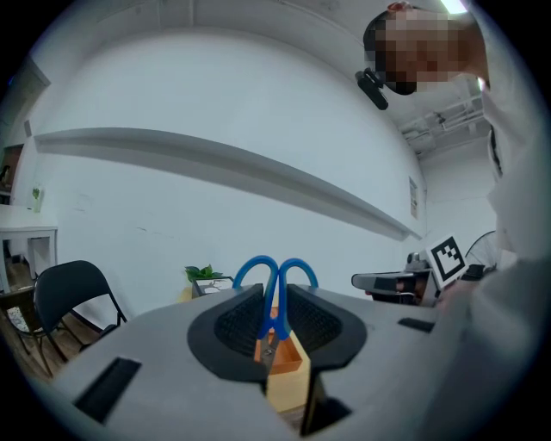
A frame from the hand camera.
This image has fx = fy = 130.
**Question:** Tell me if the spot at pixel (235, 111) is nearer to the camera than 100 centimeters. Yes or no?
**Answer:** Yes

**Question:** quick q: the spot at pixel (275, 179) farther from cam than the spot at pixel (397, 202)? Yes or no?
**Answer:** No

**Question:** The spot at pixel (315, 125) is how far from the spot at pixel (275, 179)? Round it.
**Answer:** Approximately 47 centimeters

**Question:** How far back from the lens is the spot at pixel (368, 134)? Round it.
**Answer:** Approximately 97 centimeters

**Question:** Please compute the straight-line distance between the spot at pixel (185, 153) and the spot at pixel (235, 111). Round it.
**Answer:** Approximately 37 centimeters

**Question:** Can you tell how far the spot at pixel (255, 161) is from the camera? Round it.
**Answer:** Approximately 68 centimeters

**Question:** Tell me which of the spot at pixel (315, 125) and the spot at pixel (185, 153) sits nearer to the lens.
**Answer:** The spot at pixel (185, 153)

